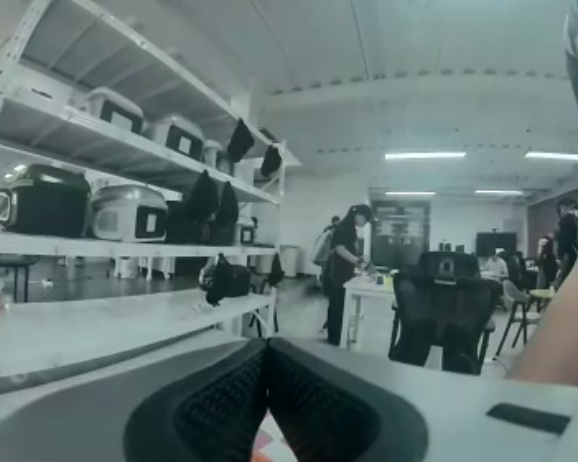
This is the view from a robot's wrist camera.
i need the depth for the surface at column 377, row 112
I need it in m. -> 3.0 m
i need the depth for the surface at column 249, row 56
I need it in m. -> 2.1 m
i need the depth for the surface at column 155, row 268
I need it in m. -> 3.8 m
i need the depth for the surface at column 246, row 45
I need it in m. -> 2.0 m
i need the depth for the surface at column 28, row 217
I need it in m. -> 0.6 m
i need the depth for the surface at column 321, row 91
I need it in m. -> 2.6 m
